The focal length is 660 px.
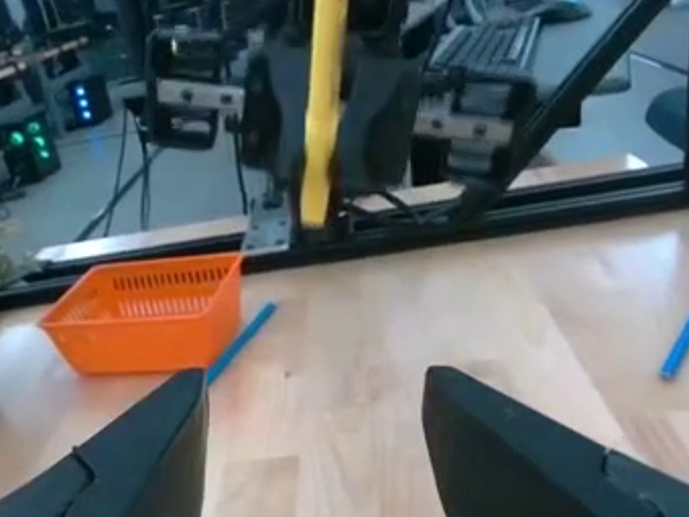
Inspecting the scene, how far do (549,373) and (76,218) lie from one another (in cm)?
361.5

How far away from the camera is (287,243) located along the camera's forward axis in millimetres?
679

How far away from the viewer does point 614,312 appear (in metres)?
0.511

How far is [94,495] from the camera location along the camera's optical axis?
0.199 ft

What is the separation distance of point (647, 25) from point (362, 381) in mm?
390

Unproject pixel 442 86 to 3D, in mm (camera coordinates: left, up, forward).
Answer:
(-47, 84, 335)

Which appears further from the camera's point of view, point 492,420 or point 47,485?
point 492,420

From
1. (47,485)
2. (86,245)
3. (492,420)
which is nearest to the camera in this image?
(47,485)

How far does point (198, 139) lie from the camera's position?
34.7cm

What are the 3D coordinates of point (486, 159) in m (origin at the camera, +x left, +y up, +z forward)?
(-0.070, 0.049, 0.343)

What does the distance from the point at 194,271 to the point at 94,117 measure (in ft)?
16.402

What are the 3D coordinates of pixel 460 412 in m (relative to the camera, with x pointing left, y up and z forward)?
(-0.015, -0.021, 0.092)

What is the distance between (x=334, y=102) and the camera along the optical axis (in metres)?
0.231

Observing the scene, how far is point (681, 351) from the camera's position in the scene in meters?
0.449

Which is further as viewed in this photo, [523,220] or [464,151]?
[523,220]

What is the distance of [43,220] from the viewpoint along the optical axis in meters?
3.713

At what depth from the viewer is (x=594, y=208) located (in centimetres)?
65.7

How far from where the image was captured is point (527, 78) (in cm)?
33.0

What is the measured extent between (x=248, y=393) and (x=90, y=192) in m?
3.999

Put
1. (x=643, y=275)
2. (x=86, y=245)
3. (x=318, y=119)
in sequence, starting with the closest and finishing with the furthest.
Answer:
1. (x=318, y=119)
2. (x=643, y=275)
3. (x=86, y=245)

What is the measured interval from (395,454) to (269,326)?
204mm

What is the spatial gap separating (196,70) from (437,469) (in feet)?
0.921

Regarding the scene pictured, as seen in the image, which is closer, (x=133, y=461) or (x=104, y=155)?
(x=133, y=461)
